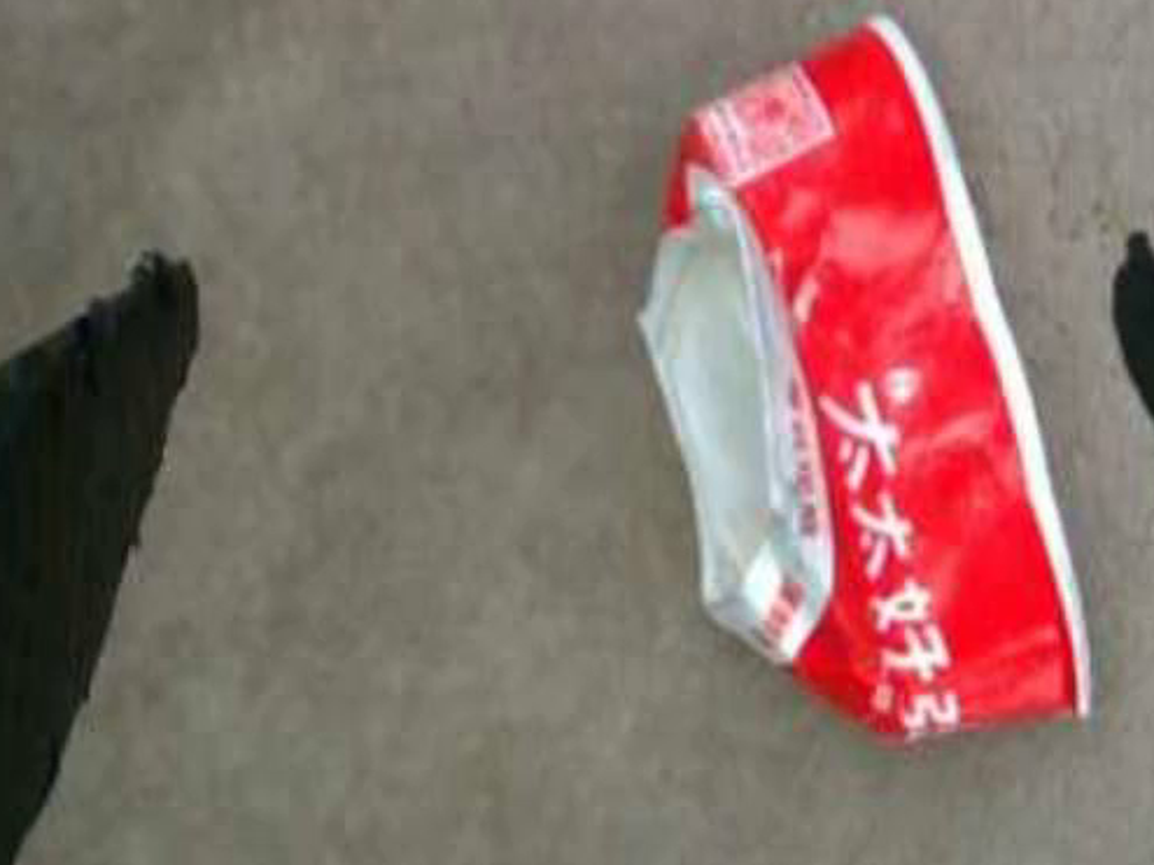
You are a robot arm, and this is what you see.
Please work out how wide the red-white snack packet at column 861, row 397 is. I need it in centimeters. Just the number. 10.3
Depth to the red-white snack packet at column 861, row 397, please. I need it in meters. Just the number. 0.333
